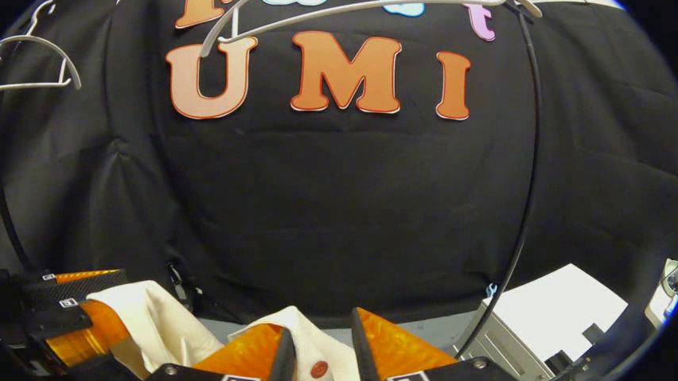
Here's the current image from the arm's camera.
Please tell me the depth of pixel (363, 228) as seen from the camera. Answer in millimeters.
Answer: 965 millimeters
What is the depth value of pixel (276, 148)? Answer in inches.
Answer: 32.6 inches
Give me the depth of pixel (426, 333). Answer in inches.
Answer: 42.2 inches
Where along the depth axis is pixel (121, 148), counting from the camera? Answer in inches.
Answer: 24.4 inches
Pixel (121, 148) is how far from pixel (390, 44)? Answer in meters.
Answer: 1.056 meters
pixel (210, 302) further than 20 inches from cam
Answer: yes
